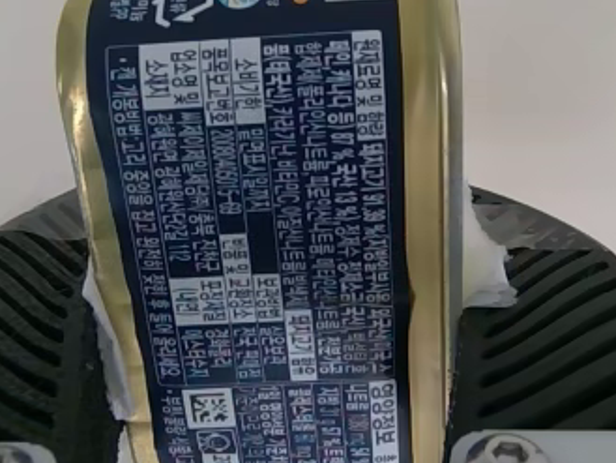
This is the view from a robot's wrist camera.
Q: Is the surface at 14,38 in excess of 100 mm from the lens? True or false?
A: true
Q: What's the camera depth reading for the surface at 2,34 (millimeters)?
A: 231
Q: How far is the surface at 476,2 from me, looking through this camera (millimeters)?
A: 237
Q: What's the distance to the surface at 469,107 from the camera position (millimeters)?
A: 247
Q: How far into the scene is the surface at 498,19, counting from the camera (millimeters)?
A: 239
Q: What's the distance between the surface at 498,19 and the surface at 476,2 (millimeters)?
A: 10
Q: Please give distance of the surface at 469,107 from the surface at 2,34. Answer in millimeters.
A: 152
